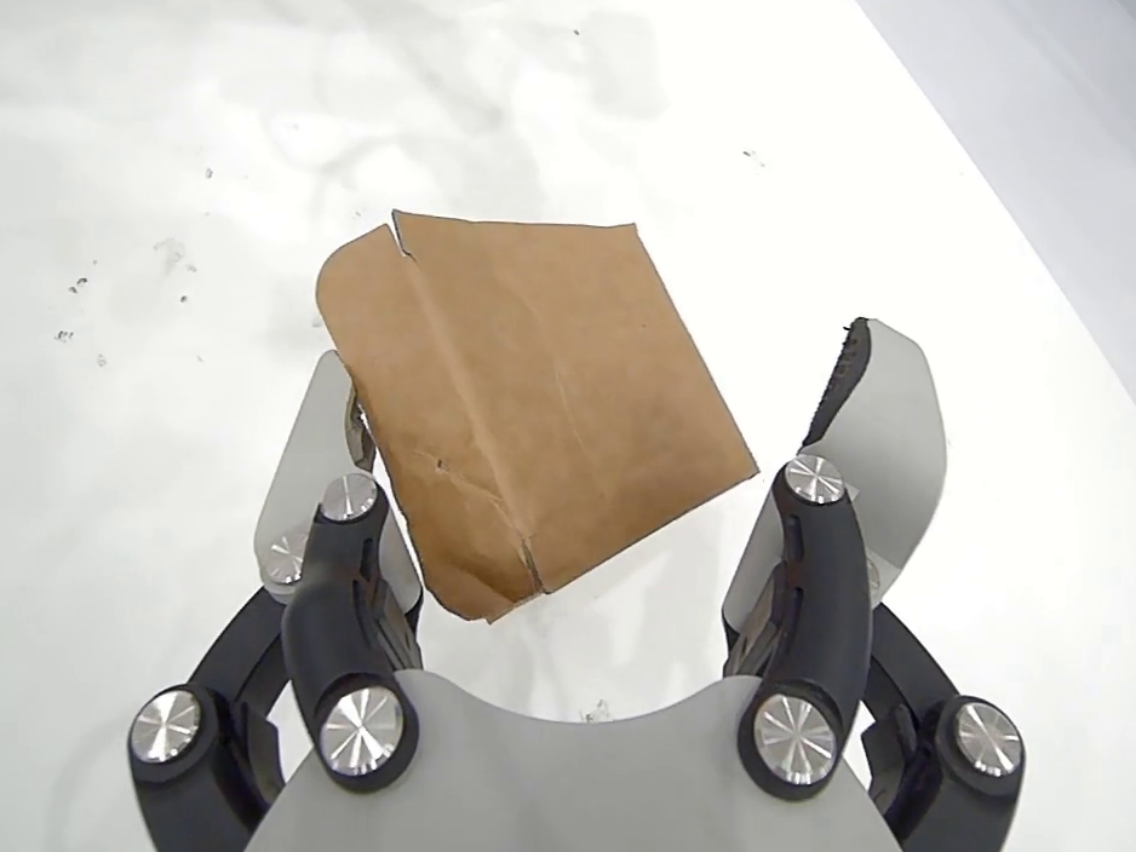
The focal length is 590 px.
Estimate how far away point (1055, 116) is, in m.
1.443
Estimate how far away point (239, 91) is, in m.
0.259
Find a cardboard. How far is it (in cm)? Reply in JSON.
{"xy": [543, 404], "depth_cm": 11.5}
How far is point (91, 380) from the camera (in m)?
0.208
